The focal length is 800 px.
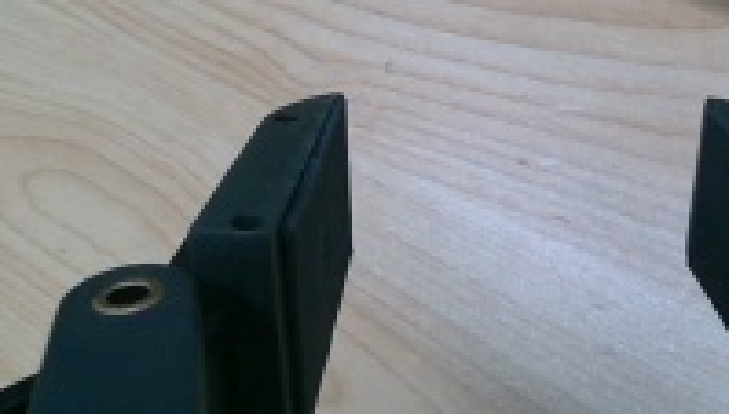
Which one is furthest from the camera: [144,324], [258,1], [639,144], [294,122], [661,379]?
[258,1]

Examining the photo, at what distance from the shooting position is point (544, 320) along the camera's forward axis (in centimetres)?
14.9

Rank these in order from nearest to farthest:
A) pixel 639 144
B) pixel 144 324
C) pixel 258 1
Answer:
pixel 144 324 → pixel 639 144 → pixel 258 1

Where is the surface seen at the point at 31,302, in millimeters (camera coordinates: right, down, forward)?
(-71, 20, 184)

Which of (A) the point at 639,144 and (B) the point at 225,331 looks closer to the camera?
(B) the point at 225,331

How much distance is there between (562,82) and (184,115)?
93 mm

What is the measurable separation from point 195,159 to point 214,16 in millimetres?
50

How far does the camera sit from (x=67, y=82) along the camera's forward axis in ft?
0.73

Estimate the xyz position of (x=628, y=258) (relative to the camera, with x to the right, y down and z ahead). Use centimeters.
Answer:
(5.1, 1.0, 15.1)

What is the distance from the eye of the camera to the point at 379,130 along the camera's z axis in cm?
18.5

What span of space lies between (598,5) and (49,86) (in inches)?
5.79

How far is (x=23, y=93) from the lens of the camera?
224 mm

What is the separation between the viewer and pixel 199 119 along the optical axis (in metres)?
0.20

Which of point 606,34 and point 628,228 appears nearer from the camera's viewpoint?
point 628,228

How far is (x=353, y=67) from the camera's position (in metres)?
0.20

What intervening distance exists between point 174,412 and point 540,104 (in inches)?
5.30

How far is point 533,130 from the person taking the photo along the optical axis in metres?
0.17

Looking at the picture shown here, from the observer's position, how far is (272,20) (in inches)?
8.45

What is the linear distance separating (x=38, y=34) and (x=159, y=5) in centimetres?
3.6

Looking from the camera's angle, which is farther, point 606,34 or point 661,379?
point 606,34

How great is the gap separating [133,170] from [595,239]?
110mm

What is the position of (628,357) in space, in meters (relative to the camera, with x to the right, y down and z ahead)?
(0.047, 0.027, 0.141)

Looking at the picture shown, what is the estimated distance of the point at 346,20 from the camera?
20.7cm
